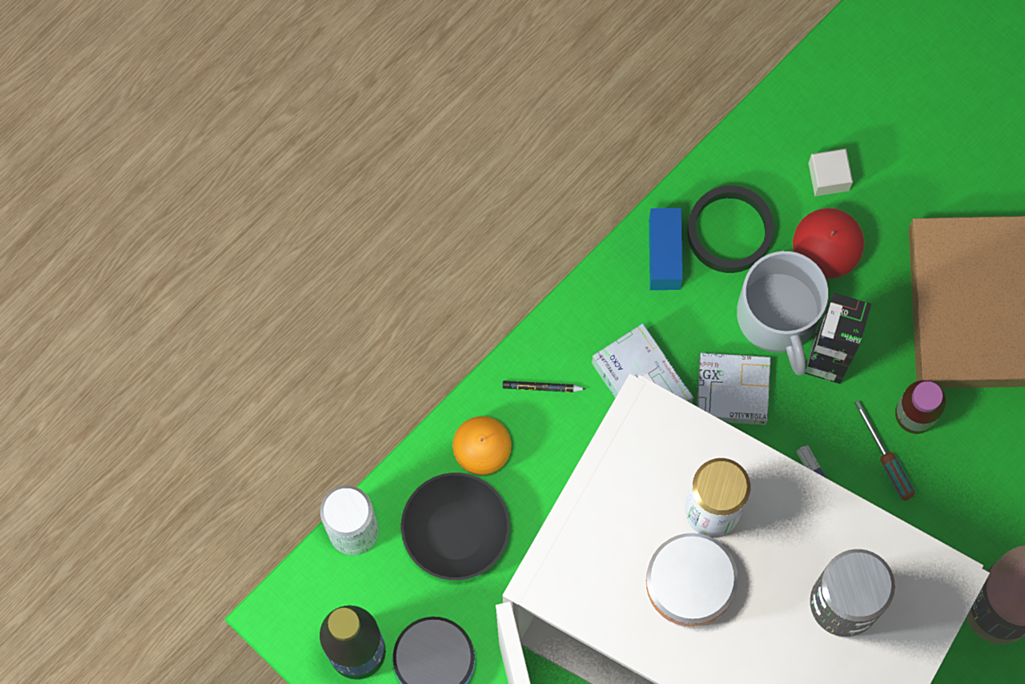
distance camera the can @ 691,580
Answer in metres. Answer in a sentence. Its depth is about 2.69 meters.
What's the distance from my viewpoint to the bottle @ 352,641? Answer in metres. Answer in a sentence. I'd estimate 2.84 meters.
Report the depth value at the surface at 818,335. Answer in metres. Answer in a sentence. The depth is 2.98 meters.
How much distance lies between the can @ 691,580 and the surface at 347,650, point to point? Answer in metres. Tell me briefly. Looks like 0.38 meters.
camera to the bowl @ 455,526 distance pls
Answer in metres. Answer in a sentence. Its depth is about 3.05 meters.
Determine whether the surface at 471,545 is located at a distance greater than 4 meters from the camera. No
